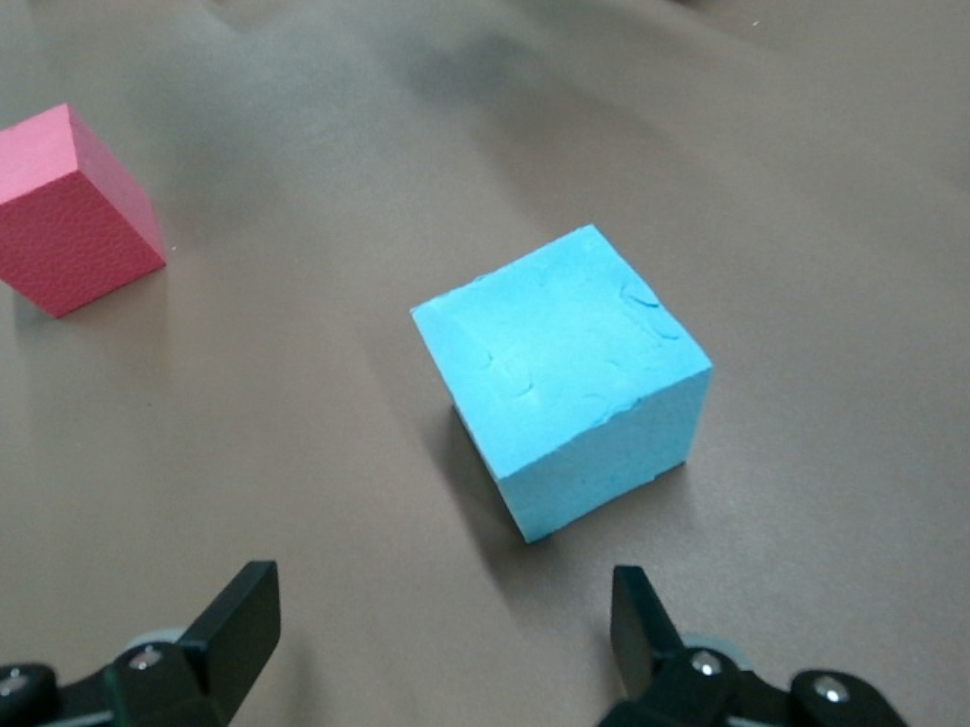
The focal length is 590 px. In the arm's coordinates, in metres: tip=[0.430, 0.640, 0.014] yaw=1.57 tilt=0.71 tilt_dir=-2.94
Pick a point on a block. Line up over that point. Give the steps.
Block: pixel (578, 382)
Spot straight below the gripper: (466, 596)
Offset right in the image ≈ 0.041 m
Offset up in the image ≈ 0.037 m
Image right, in the arm's axes = (cos(yaw), sin(yaw)) = (cos(1.57), sin(1.57)) = (0.001, 1.000)
Image up, in the arm's axes = (-sin(yaw), cos(yaw)) = (-1.000, 0.001)
Move = offset right × image right + offset up × image up = 0.041 × (0.001, 1.000) + 0.037 × (-1.000, 0.001) = (-0.037, 0.041) m
New position = tip + move = (0.430, 0.640) + (-0.037, 0.041) = (0.393, 0.681) m
Length of the move = √((-0.037)² + 0.041²) = 0.055 m
Lined up before the move (within 0.02 m)? 0.055 ≥ 0.02, so no
